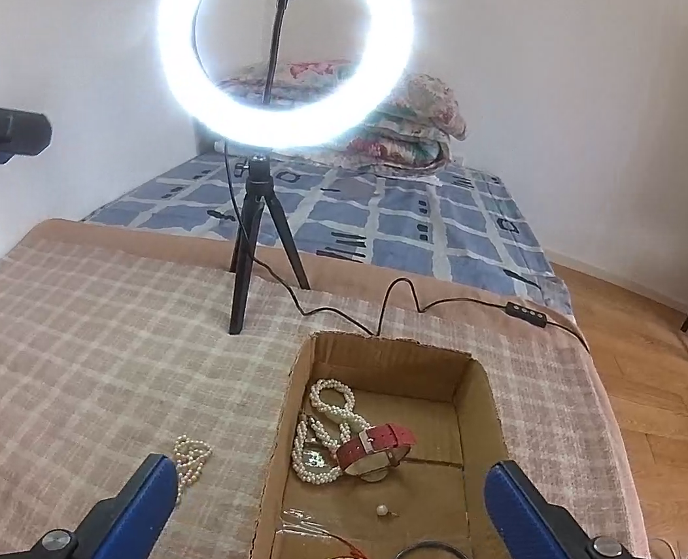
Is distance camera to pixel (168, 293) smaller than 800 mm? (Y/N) Y.
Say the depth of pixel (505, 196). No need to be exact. 1253 mm.
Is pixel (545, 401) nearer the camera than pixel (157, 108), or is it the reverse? Pixel (545, 401).
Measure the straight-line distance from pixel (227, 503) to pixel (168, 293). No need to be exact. 317 mm.
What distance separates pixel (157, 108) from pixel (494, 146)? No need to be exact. 1225 mm.
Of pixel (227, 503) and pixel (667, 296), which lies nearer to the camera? Pixel (227, 503).
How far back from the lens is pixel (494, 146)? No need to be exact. 1494 mm.
